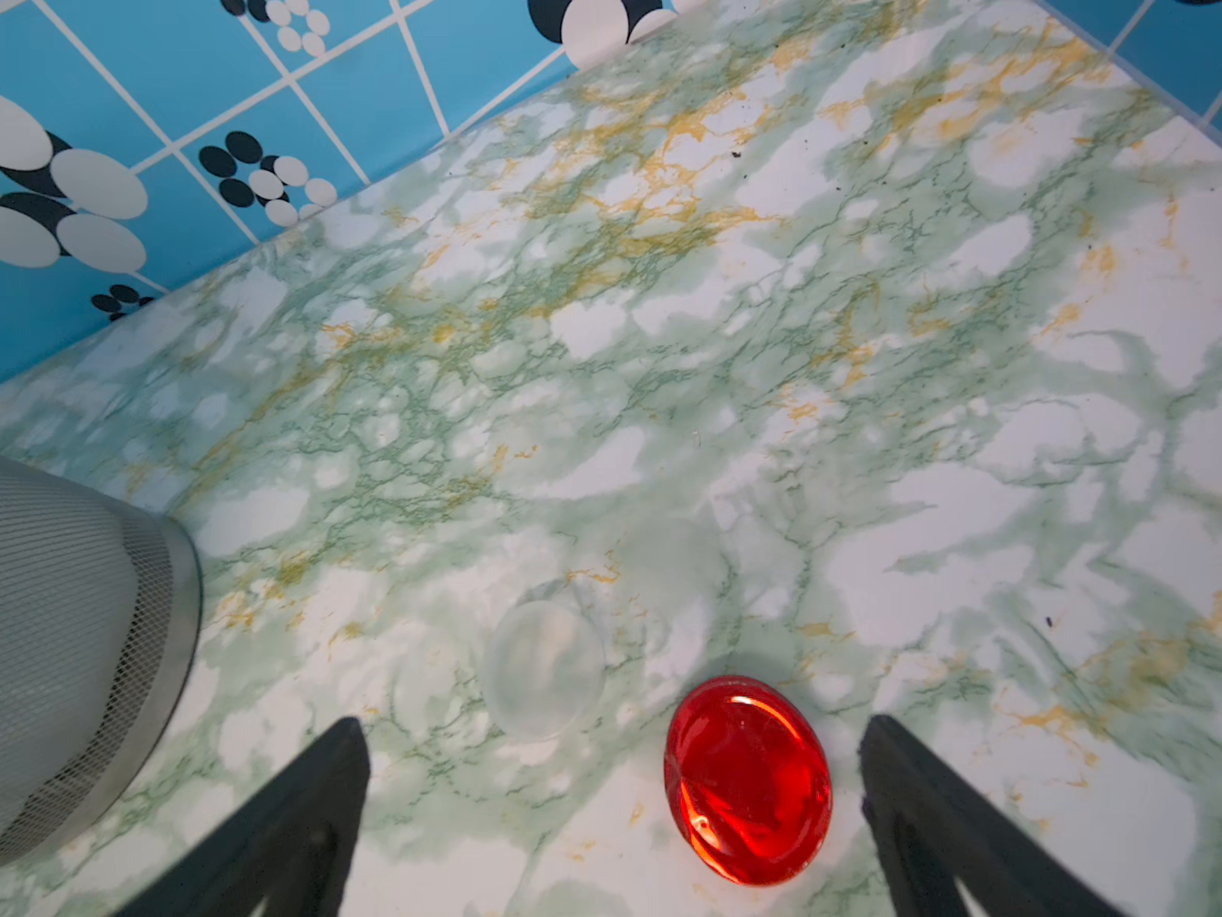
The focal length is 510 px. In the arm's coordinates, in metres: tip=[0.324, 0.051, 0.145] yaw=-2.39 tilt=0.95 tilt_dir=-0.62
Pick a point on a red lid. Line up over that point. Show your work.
Red lid: at (747, 781)
Spot straight below the gripper: (687, 735)
Error right in the image ~ 0.020 m
Error up in the image ~ -0.013 m
Image right, in the arm's axes = (cos(yaw), sin(yaw)) = (cos(-2.39), sin(-2.39)) = (-0.731, -0.683)
Image up, in the arm's axes = (-sin(yaw), cos(yaw)) = (0.683, -0.731)
Move = error right * image right + error up * image up = 0.020 * (-0.731, -0.683) + (-0.013) * (0.683, -0.731) = (-0.023, -0.004) m
New position = tip + move = (0.324, 0.051) + (-0.023, -0.004) = (0.301, 0.047) m
Length of the move = sqrt((-0.023)**2 + (-0.004)**2) = 0.023 m
Lined up before moving (within 0.02 m)? 0.023 >= 0.02, so no
